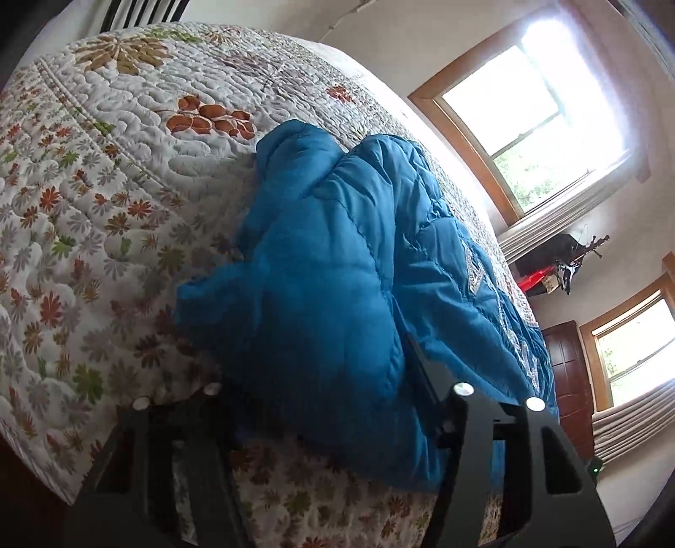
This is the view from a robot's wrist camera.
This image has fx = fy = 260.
Input: Give the pixel coordinates of a blue jacket.
Output: (321, 274)
